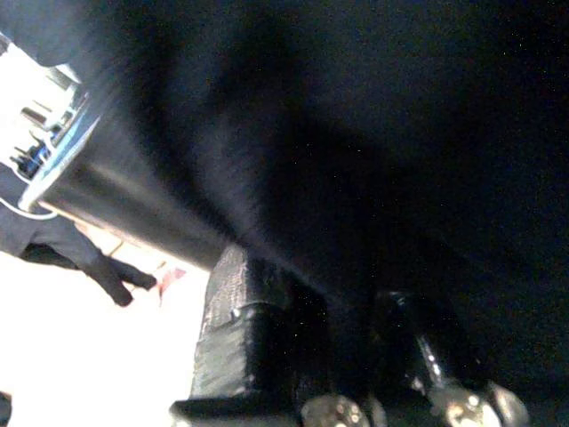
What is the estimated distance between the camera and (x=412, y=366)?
2.18 inches

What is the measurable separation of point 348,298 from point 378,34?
4.0 cm

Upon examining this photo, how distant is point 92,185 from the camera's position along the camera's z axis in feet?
0.887

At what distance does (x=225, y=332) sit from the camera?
5.3cm

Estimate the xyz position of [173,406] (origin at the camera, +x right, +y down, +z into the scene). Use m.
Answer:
(-0.015, 0.028, 0.050)

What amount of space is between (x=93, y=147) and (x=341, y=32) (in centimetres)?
24.4

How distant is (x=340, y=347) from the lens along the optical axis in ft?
0.188

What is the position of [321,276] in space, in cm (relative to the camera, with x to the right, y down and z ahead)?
(0.6, 1.1, 5.7)

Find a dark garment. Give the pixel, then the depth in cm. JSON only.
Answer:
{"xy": [373, 134], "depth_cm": 5.7}

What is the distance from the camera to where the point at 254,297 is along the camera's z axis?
0.054 metres

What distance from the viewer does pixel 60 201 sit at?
0.278 m

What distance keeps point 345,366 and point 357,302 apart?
1.0 centimetres

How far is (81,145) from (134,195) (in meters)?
0.054

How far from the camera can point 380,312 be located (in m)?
0.058

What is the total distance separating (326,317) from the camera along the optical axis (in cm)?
5.8
